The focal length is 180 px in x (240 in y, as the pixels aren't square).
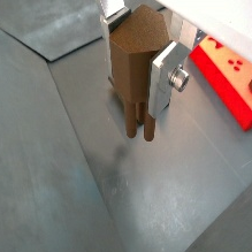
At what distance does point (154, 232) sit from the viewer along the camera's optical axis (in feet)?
1.059

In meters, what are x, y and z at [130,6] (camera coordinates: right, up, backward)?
(0.016, 0.307, -0.603)

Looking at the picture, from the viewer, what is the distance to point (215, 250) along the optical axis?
27.3 centimetres

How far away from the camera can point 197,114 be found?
1.417 feet

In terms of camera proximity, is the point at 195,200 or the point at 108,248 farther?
the point at 195,200

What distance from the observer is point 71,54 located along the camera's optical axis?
0.557m

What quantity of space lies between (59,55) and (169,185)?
1.406ft

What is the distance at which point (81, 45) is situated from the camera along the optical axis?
1.851 feet

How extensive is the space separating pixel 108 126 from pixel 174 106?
16.7cm

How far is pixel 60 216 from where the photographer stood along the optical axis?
0.272 meters

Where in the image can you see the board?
(231, 82)

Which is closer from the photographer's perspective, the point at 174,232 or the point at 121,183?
the point at 174,232

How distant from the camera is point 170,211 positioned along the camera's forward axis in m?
0.338

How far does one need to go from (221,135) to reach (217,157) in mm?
46

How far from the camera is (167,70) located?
0.103 metres

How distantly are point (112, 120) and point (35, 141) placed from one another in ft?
0.571

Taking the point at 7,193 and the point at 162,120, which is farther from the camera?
the point at 162,120

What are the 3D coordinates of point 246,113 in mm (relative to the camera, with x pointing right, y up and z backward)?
(264, 21, -384)
